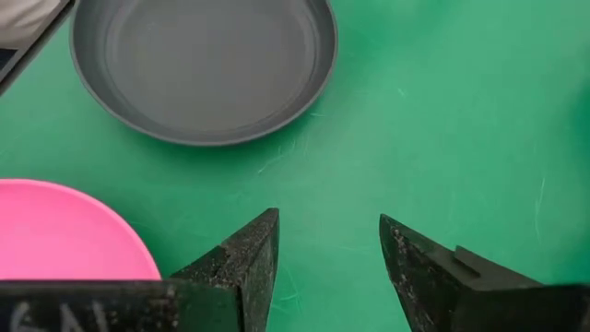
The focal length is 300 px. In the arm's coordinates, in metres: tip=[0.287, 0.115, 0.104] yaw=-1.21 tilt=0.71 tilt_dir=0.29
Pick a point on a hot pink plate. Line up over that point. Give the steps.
Hot pink plate: at (64, 230)
Spot straight below the gripper: (302, 244)
Error right in the picture ~ -0.149 m
Error up in the picture ~ 0.006 m
Picture right, in the arm's axes = (cos(yaw), sin(yaw)) = (cos(-1.21), sin(-1.21)) = (0.353, -0.936)
Picture up, in the arm's axes = (-sin(yaw), cos(yaw)) = (0.936, 0.353)
Move = error right * picture right + error up * picture up = -0.149 * (0.353, -0.936) + 0.006 * (0.936, 0.353) = (-0.047, 0.142) m
New position = tip + move = (0.287, 0.115) + (-0.047, 0.142) = (0.240, 0.257) m
Length of the move = sqrt((-0.047)**2 + 0.142**2) = 0.150 m
Lined up already (within 0.02 m)? 0.150 >= 0.02, so no
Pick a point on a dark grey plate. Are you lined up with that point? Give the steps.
Dark grey plate: at (203, 64)
Spot straight below the gripper: (302, 244)
Error right in the picture ~ -0.078 m
Error up in the picture ~ 0.135 m
Picture right, in the arm's axes = (cos(yaw), sin(yaw)) = (cos(-1.21), sin(-1.21)) = (0.353, -0.936)
Picture up, in the arm's axes = (-sin(yaw), cos(yaw)) = (0.936, 0.353)
Move = error right * picture right + error up * picture up = -0.078 * (0.353, -0.936) + 0.135 * (0.936, 0.353) = (0.099, 0.121) m
New position = tip + move = (0.287, 0.115) + (0.099, 0.121) = (0.386, 0.236) m
Length of the move = sqrt(0.099**2 + 0.121**2) = 0.156 m
Lined up (within 0.02 m)? 0.156 >= 0.02, so no
